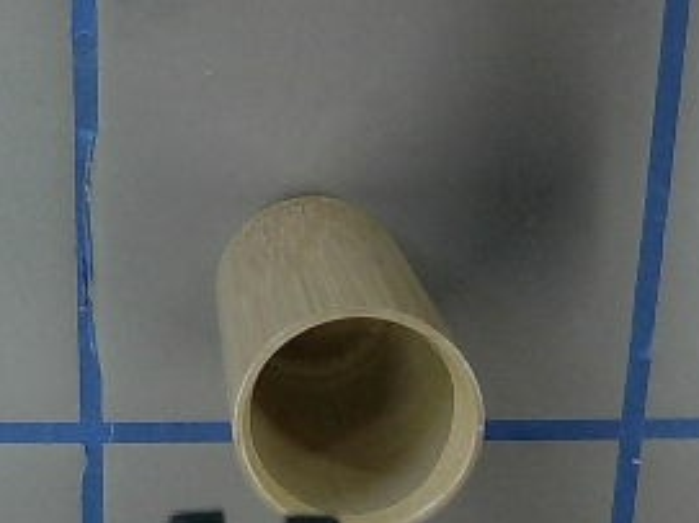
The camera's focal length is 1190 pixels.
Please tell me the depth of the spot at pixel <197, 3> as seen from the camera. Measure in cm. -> 46.9 centimetres
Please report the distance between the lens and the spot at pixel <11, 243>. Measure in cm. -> 49.2 centimetres
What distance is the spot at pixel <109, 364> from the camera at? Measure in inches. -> 20.4 inches
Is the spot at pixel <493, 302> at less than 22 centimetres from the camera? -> no
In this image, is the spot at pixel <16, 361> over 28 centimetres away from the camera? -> yes
